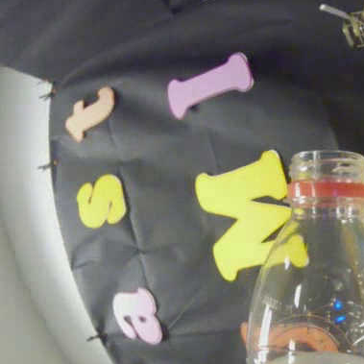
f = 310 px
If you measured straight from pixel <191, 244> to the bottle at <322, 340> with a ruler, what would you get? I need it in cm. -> approx. 94 centimetres
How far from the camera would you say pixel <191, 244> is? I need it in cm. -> approx. 100 centimetres
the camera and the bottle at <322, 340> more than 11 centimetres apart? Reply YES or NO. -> NO
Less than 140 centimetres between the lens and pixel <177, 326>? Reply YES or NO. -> YES
